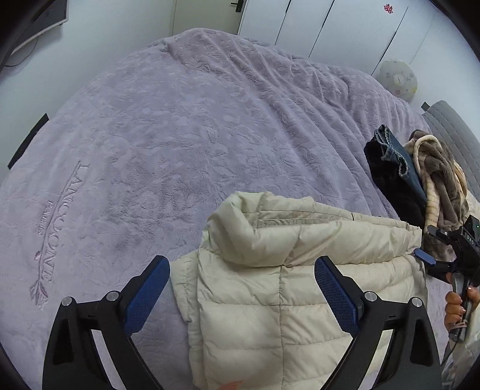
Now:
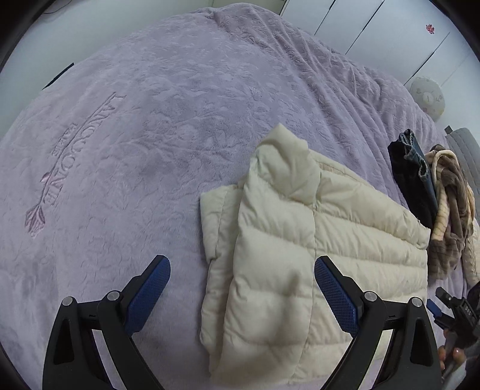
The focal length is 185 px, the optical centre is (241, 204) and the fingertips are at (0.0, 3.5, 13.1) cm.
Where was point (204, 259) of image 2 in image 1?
[182, 319]
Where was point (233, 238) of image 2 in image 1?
[198, 309]
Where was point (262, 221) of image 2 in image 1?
[218, 296]
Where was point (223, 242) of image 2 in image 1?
[192, 310]
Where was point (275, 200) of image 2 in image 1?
[229, 273]
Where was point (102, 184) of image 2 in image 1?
[86, 264]
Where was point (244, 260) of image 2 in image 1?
[208, 328]
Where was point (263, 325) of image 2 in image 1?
[235, 372]
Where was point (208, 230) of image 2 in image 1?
[179, 298]
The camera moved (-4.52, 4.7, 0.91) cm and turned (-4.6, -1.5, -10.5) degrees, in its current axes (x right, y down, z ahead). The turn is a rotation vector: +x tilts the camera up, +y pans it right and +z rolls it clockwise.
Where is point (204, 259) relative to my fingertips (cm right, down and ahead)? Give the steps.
Match in image 1: (182, 319)
Lens distortion: too large to triangulate
Estimated depth ≈ 17.6 cm
Right of the camera ≈ -3.7 cm
Down from the camera ≈ 5.4 cm
From the fingertips = (right, down, depth) − fingertips = (-3.7, 5.4, 17.6) − (0.0, 3.5, 13.1) = (-3.7, 1.9, 4.5) cm
Is that point where the fingertips would close? no
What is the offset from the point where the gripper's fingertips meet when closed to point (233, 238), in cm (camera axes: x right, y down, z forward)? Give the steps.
Match in image 1: (198, 309)
Lens distortion: too large to triangulate
Estimated depth ≈ 15.3 cm
Right of the camera = (x − centre x) × depth ÷ focal length = (233 − 241) × 15.3 ÷ 185 = -0.7 cm
Down from the camera = (y − centre y) × depth ÷ focal length = (238 − 204) × 15.3 ÷ 185 = 2.8 cm
From the fingertips = (right, down, depth) − fingertips = (-0.7, 2.8, 15.3) − (0.0, 3.5, 13.1) = (-0.7, -0.7, 2.2) cm
Is that point where the fingertips would close? no
